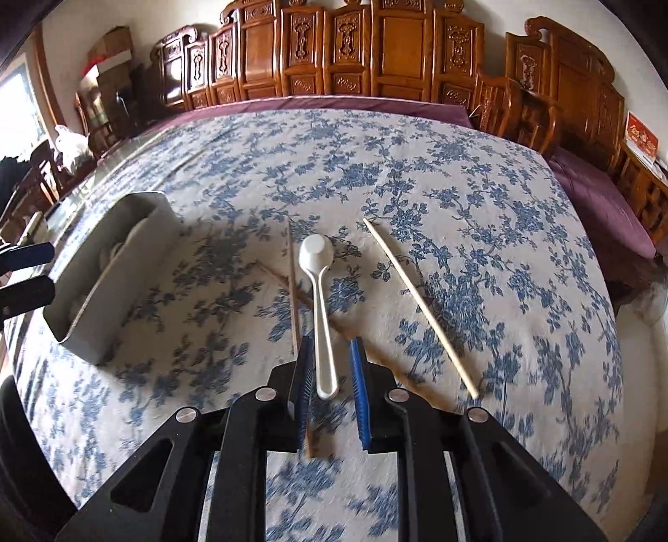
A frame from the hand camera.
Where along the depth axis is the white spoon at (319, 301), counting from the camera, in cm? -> 20.1
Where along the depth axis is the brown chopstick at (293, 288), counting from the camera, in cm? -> 21.7
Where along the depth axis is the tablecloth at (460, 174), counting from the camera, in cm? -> 32.0
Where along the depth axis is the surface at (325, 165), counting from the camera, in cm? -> 34.2
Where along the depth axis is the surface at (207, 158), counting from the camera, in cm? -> 40.9
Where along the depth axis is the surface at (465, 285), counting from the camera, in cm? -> 20.9
